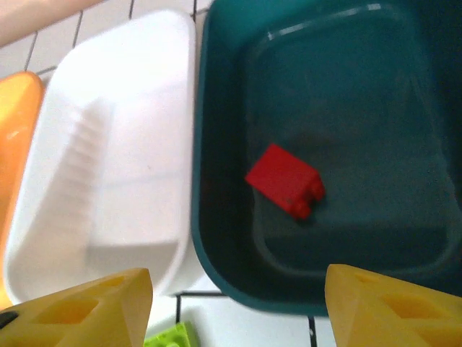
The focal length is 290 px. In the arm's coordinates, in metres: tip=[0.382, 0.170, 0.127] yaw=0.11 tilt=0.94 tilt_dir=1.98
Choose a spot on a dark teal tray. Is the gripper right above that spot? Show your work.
Dark teal tray: pixel (216, 275)
Going straight down, the gripper lands at: (288, 290)
Gap right in the picture ≈ -0.029 m
Gap up in the picture ≈ 0.007 m
Picture right, in the arm's axes = (cos(yaw), sin(yaw)) = (cos(0.11), sin(0.11)) = (0.994, 0.110)
Picture up, in the arm's axes = (-sin(yaw), cos(yaw)) = (-0.110, 0.994)
Move = gap right × picture right + gap up × picture up = -0.029 × (0.994, 0.110) + 0.007 × (-0.110, 0.994) = (-0.030, 0.004) m
Goal = tip + move = (0.382, 0.170) + (-0.030, 0.004) = (0.352, 0.174) m
Length of the move = √((-0.030)² + 0.004²) = 0.030 m
Lined up (within 0.02 m)? 0.030 ≥ 0.02, so no
